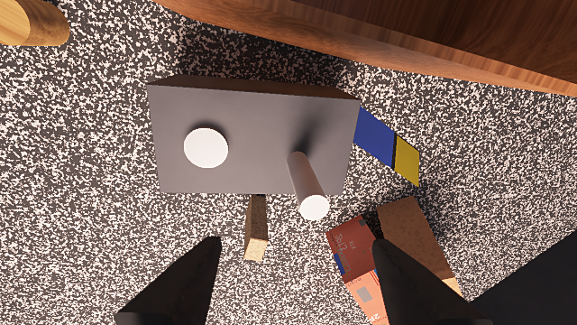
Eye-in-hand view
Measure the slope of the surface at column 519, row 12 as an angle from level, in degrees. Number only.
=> 90
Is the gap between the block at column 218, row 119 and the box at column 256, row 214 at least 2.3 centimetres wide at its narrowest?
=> Yes
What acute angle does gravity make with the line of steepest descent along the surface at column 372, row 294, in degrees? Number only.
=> 90
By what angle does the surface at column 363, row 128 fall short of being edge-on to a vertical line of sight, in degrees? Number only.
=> 41
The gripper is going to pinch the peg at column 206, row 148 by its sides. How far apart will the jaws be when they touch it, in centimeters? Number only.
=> 3.2
